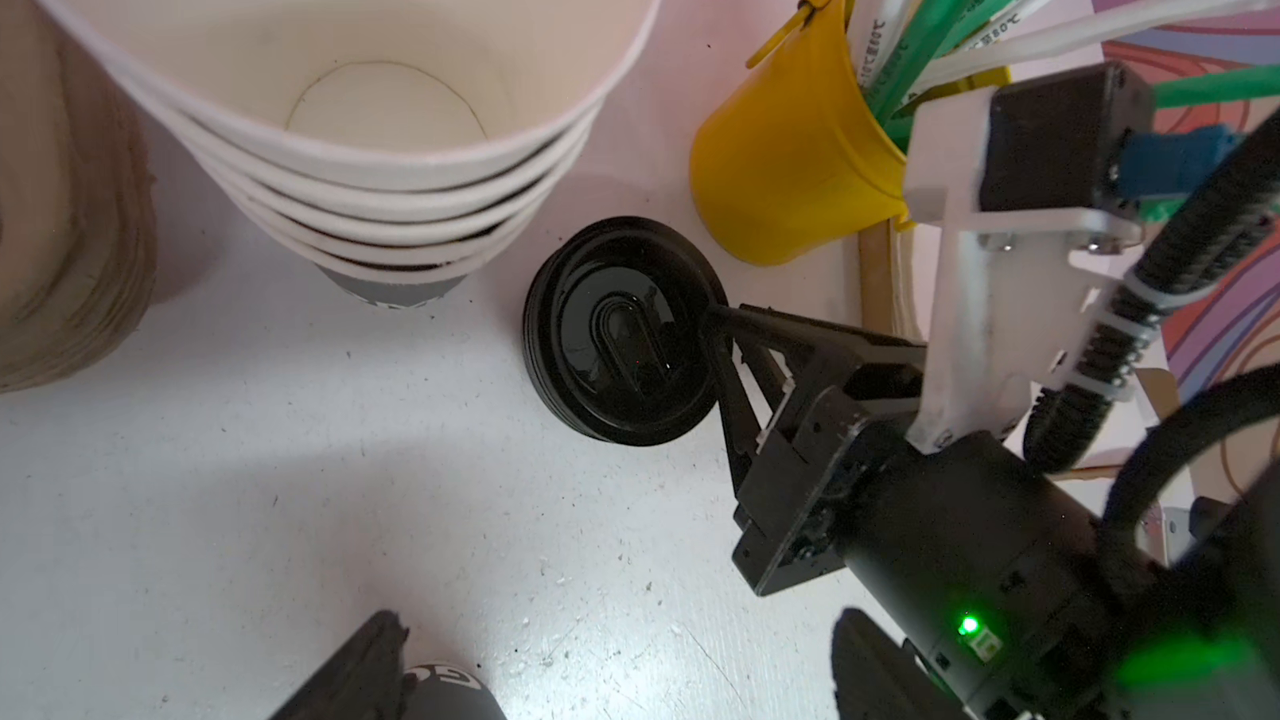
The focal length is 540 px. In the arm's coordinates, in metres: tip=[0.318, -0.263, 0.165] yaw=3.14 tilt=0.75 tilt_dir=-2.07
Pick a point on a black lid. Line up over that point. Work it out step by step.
Black lid: at (621, 293)
Spot straight below the gripper: (473, 526)
Error right in the image ≈ 0.054 m
Error up in the image ≈ 0.094 m
Image right, in the arm's axes = (cos(yaw), sin(yaw)) = (cos(3.14), sin(3.14)) = (-1.000, 0.002)
Image up, in the arm's axes = (-sin(yaw), cos(yaw)) = (-0.002, -1.000)
Move = error right × image right + error up × image up = 0.054 × (-1.000, 0.002) + 0.094 × (-0.002, -1.000) = (-0.054, -0.094) m
Target = tip + move = (0.318, -0.263) + (-0.054, -0.094) = (0.264, -0.357) m
Length of the move = √((-0.054)² + (-0.094)²) = 0.108 m
Lined up before moving (within 0.02 m)? 0.108 ≥ 0.02, so no
